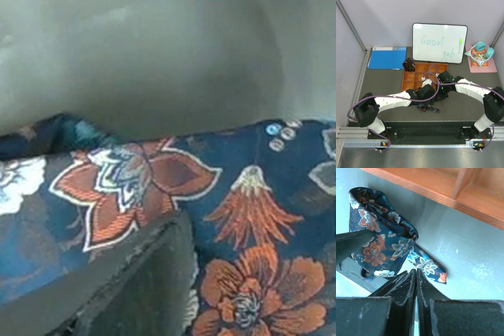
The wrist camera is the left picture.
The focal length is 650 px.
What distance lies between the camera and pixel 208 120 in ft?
0.66

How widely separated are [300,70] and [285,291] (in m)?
0.08

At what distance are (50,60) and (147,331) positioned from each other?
0.10 metres

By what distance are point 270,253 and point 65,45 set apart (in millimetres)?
89

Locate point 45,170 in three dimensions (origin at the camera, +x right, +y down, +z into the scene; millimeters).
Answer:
(-27, 0, 156)

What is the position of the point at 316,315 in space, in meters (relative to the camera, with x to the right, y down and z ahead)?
(0.034, 0.034, 0.147)

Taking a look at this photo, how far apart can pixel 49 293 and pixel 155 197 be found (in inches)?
1.99

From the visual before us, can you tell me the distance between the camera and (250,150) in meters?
0.14

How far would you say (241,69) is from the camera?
196 mm

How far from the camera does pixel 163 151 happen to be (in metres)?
0.15

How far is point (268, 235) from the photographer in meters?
0.15

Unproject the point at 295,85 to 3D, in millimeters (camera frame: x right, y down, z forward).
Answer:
(39, -25, 198)

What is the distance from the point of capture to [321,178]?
144 millimetres

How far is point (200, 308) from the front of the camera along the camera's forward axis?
152 mm

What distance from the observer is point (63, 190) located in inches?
6.10

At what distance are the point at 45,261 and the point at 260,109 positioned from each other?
7.9 cm

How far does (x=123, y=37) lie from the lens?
7.65 inches
